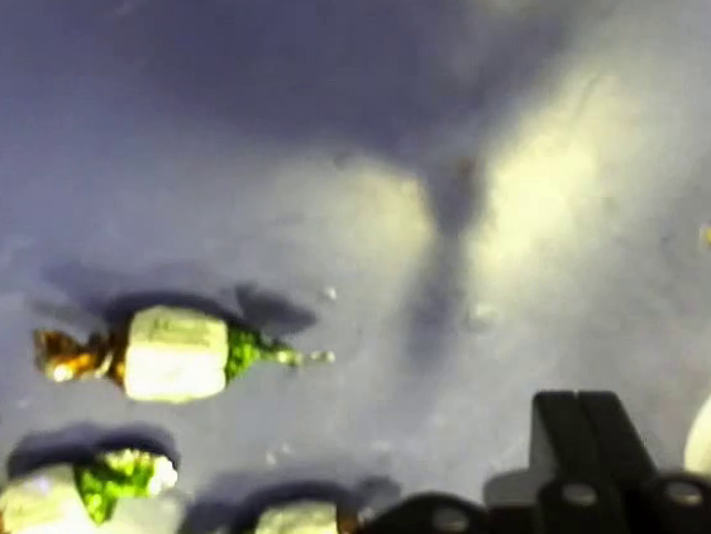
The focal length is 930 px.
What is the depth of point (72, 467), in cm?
22.5
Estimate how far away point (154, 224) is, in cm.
19.9
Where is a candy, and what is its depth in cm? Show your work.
Pixel: (175, 353)
Edge pixels: (36, 344), (302, 364)
Span in the image = √((302 − 36)² + (364 − 344)²) = 267 px
True span ≈ 5.9 cm
Depth = focal length × true span ÷ span in the image = 930 × 5.9 ÷ 267 = 20.6 cm
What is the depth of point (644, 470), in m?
0.138
